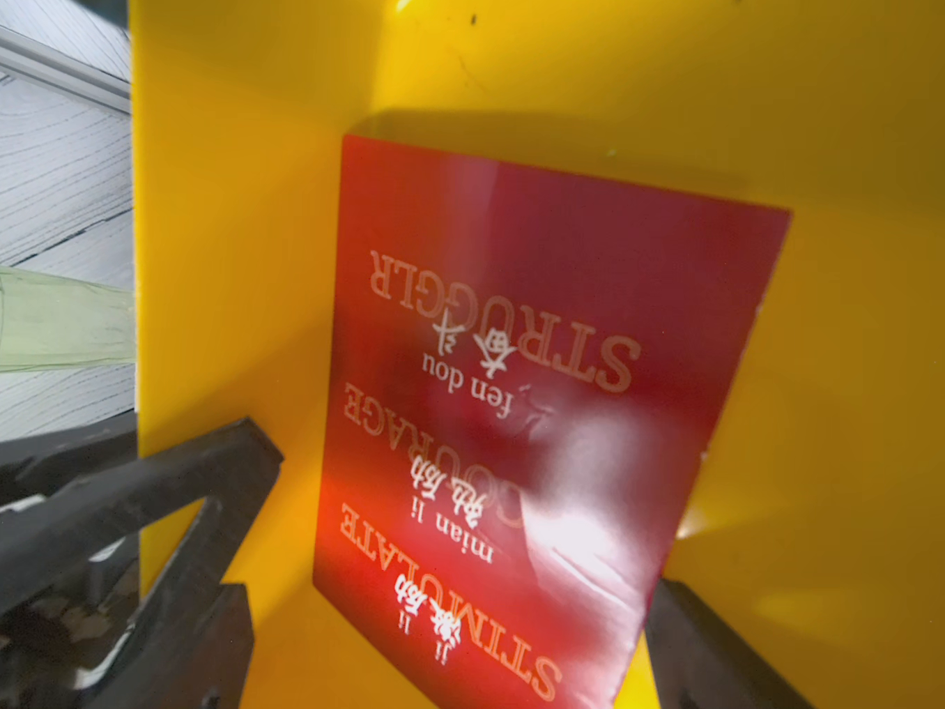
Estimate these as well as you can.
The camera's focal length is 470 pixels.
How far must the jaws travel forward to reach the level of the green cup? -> 26.9 centimeters
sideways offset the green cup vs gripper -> Left: 33.1 centimeters
